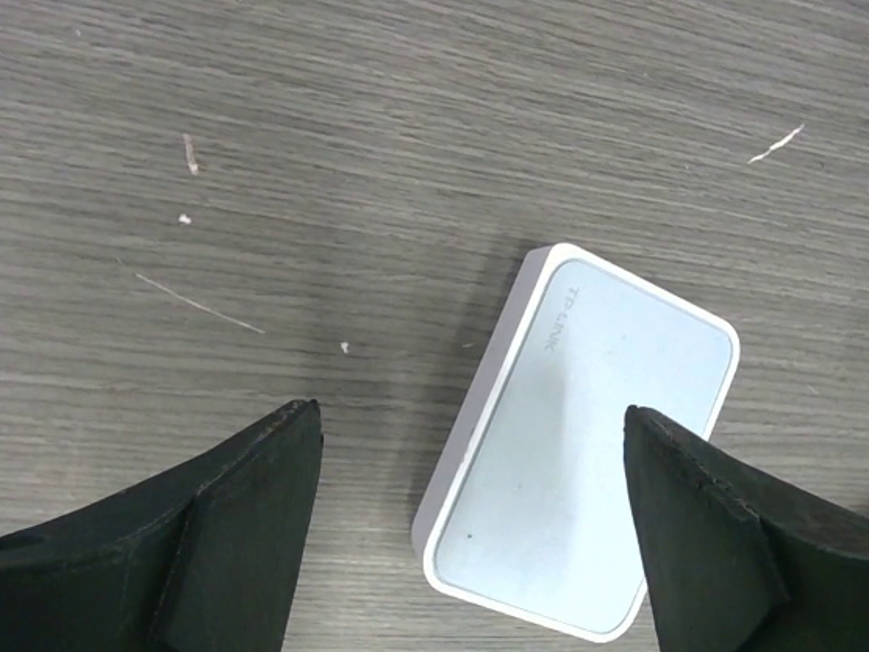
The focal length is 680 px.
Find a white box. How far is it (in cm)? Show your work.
Location: (604, 346)
Endpoints: (506, 613), (642, 278)
Size in the image = √((642 − 506)² + (613 − 278)²) = 362 px
True size ≈ 10.3 cm
Depth = focal length × true size / size in the image = 680 × 10.3 / 362 = 19.3 cm
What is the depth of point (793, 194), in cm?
23.2
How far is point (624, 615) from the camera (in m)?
0.199
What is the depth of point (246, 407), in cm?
19.1
